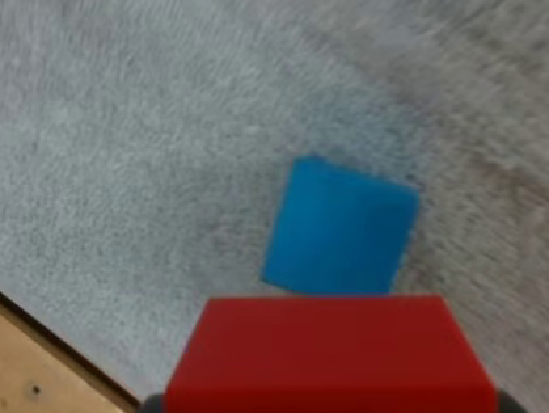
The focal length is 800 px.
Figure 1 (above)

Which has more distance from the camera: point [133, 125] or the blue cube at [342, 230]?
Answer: point [133, 125]
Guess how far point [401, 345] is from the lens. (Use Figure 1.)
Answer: ~4.6 inches
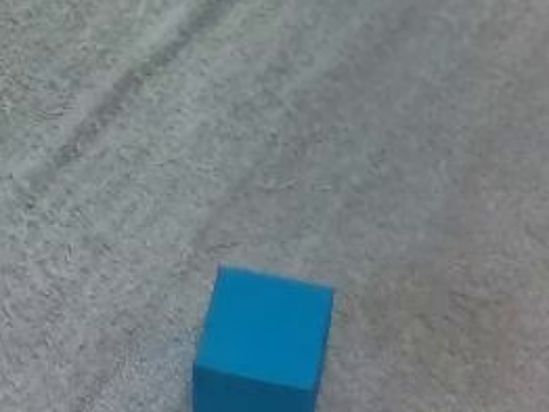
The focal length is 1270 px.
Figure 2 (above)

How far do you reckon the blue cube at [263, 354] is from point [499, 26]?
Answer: ~6.4 inches
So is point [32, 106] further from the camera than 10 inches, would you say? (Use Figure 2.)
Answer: yep
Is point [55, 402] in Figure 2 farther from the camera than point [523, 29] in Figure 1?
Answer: yep
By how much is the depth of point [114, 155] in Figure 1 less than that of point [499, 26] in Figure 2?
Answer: 4.5 inches
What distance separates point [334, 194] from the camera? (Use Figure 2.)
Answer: ~14.8 inches
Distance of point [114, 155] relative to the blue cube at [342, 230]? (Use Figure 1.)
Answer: ~4.0 inches
